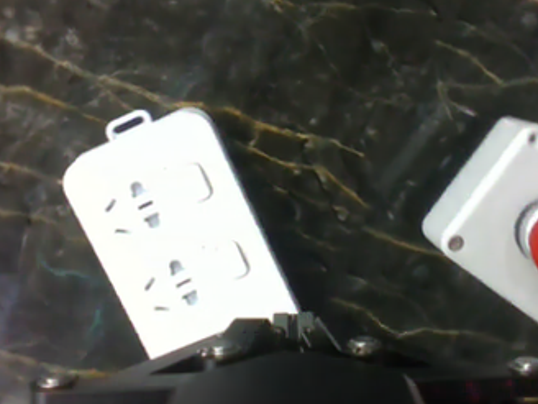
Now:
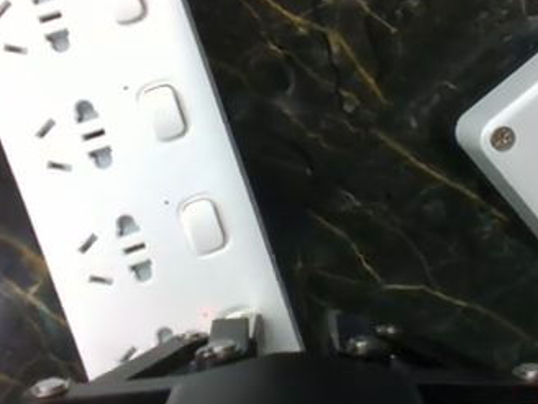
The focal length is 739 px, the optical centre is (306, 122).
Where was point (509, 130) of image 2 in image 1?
[459, 237]
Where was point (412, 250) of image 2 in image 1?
[410, 305]
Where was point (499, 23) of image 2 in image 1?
[435, 130]
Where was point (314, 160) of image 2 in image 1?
[326, 260]
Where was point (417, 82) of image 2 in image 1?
[387, 187]
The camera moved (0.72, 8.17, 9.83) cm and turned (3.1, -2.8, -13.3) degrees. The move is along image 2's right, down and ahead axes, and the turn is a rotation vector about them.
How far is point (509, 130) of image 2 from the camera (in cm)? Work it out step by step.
In image 1: (459, 237)
Lens distortion: small
Without the rotation = (459, 237) rotated by (-3.1, 2.8, 13.3) degrees = (463, 317)
Shift in y = 317 − 130 = 187 px
Pixels from centre = 317 − 122 = 195 px
Depth = (focal length × move down − pixels from centre × move ahead) / shift = (739 × 8.17 − 195 × 9.83) / 187 = (6037.63 − 1916.85) / 187 = 4120.78 / 187 = 22.0 cm
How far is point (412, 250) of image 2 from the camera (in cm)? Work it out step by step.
In image 1: (410, 305)
Lens distortion: small
Without the rotation = (410, 305) rotated by (-3.1, 2.8, 13.3) degrees = (398, 373)
Shift in y = 373 − 250 = 123 px
Pixels from centre = 373 − 122 = 251 px
Depth = (focal length × move down − pixels from centre × move ahead) / shift = (739 × 8.17 − 251 × 9.83) / 123 = (6037.63 − 2467.33) / 123 = 3570.3 / 123 = 29.0 cm
